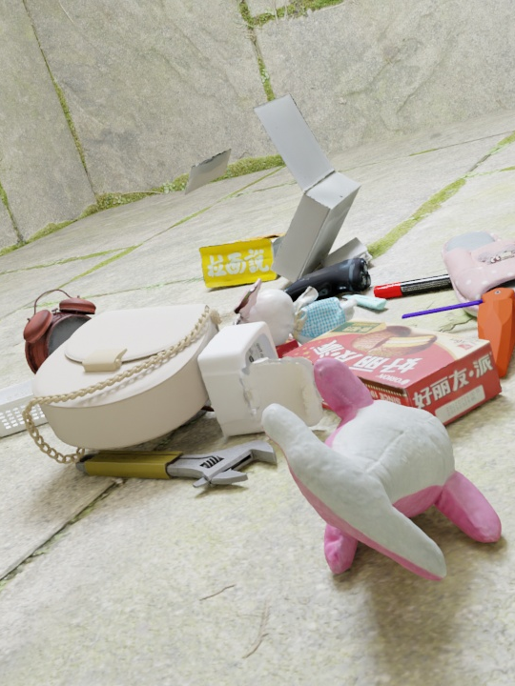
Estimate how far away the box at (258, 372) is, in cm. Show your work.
Edge pixels: (202, 380), (312, 365)
Real size across the view ≈ 12.1 cm
Size in pixels = √((312 − 202)² + (380 − 365)²) = 111 px
Focal length ≈ 880 px
Distance = focal length × real size ÷ size in pixels = 880 × 12.1 ÷ 111 = 95.9 cm
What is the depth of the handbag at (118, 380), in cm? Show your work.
Edge pixels: (49, 456), (208, 305)
Real size across the view ≈ 25.5 cm
Size in pixels = √((208 − 49)² + (456 − 305)²) = 219 px
Distance = focal length × real size ÷ size in pixels = 880 × 25.5 ÷ 219 = 102.5 cm
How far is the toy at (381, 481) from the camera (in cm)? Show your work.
Edge pixels: (313, 363), (443, 578)
Real size across the view ≈ 18.8 cm
Size in pixels = √((443 − 313)² + (578 − 363)²) = 251 px
Distance = focal length × real size ÷ size in pixels = 880 × 18.8 ÷ 251 = 65.9 cm
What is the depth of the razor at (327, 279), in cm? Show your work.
Edge pixels: (285, 292), (368, 272)
Real size across the view ≈ 13.3 cm
Size in pixels = √((368 − 285)² + (292 − 272)²) = 85 px
Distance = focal length × real size ÷ size in pixels = 880 × 13.3 ÷ 85 = 137.7 cm
